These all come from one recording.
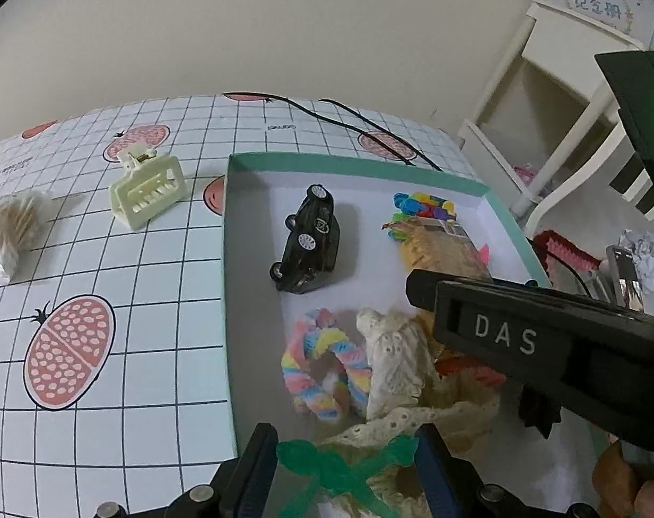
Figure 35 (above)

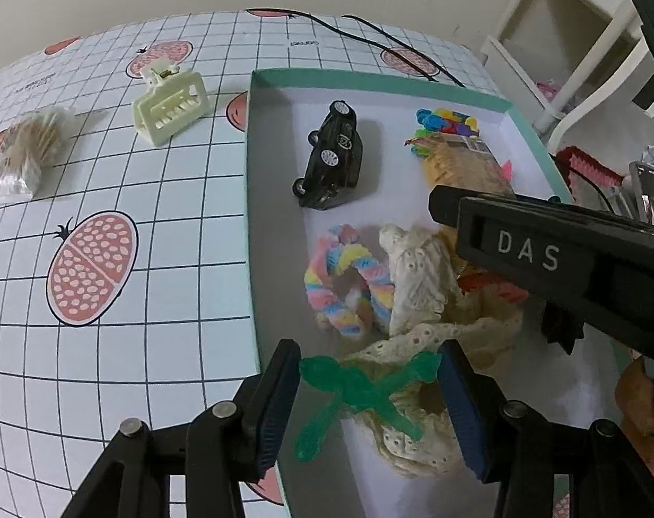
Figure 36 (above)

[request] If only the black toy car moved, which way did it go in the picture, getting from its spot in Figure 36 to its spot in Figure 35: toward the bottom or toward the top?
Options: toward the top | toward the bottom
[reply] toward the bottom
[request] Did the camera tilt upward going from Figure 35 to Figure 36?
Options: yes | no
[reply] no
